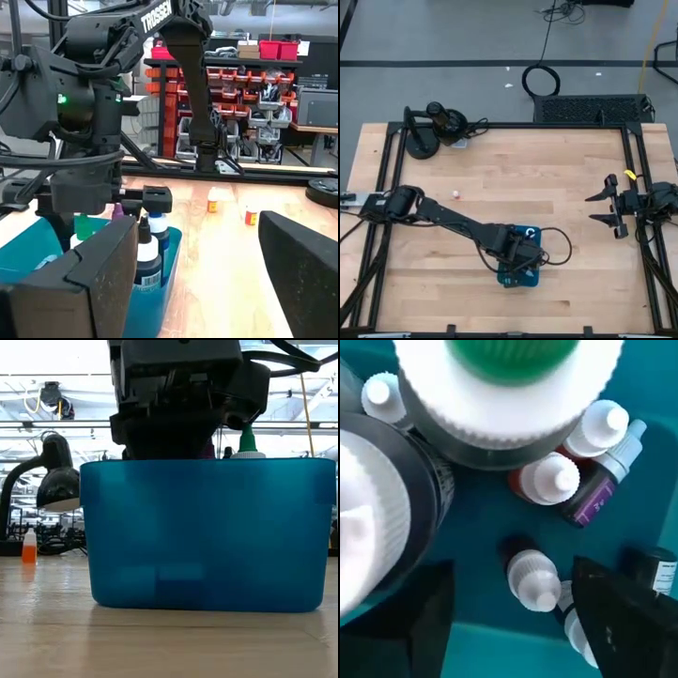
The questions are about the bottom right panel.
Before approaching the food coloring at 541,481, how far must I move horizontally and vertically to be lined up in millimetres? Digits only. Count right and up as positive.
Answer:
7, 34
